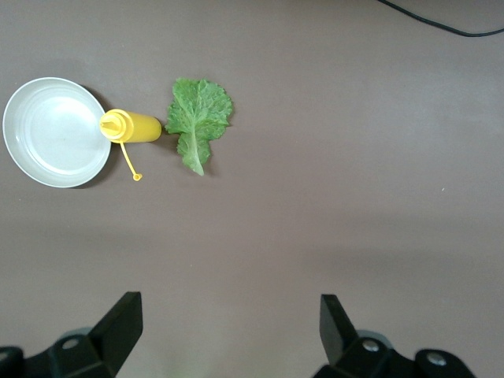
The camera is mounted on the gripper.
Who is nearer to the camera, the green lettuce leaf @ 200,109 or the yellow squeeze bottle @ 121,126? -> the yellow squeeze bottle
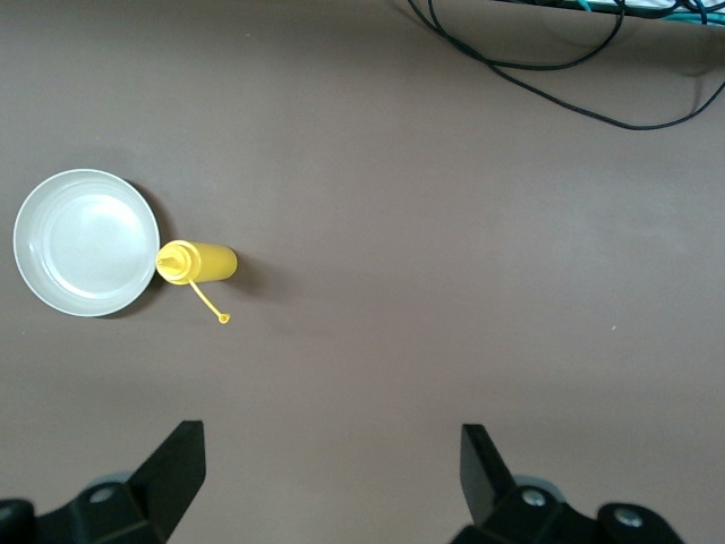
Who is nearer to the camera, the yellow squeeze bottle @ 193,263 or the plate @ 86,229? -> the yellow squeeze bottle
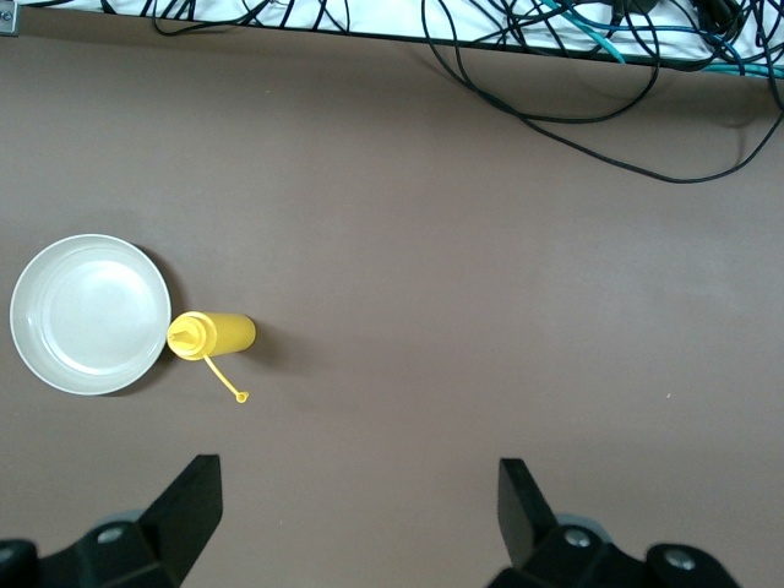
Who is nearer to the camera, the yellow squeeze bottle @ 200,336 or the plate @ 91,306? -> the yellow squeeze bottle
